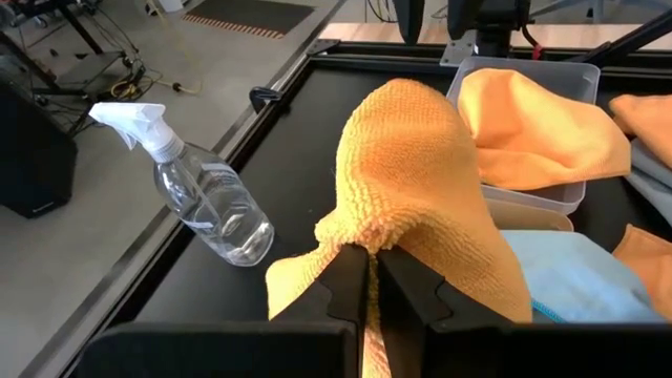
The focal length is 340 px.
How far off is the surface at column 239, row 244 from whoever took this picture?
The camera is 435 millimeters from the surface at column 239, row 244.
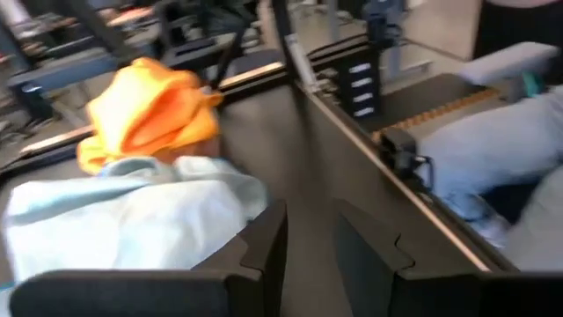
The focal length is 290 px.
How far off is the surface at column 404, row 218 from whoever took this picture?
The camera is 307 millimeters from the surface at column 404, row 218.
